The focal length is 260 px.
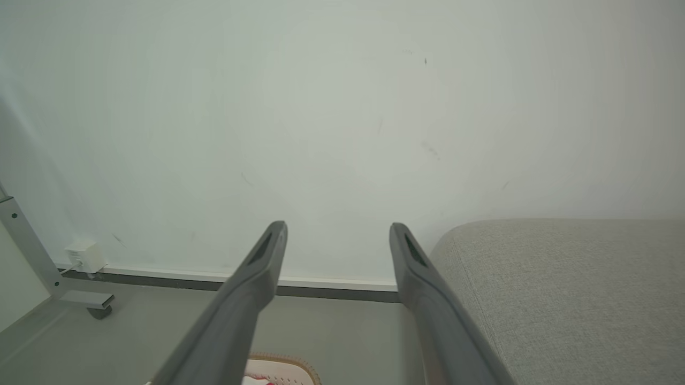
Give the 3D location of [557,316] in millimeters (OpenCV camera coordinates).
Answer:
(222, 106, 259)

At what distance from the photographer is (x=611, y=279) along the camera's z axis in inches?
10.98

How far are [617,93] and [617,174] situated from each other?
0.530 ft

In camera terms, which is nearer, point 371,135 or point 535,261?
point 535,261

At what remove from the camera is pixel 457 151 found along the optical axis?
53.5 cm

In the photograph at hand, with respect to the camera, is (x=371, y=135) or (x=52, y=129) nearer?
(x=371, y=135)

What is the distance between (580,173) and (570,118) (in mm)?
120

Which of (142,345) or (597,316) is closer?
(597,316)

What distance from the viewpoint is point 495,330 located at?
0.278 m

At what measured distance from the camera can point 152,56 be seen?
0.543 m

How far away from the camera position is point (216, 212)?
697 mm

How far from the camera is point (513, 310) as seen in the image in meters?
0.285

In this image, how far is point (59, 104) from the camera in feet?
2.047

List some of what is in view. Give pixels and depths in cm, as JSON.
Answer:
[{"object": "seat", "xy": [561, 289], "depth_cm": 28.5}]

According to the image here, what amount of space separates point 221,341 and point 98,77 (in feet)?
2.687

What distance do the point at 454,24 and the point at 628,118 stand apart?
37.2 cm

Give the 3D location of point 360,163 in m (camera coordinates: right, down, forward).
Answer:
(0.042, -0.111, 0.578)

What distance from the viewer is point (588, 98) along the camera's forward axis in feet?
1.488
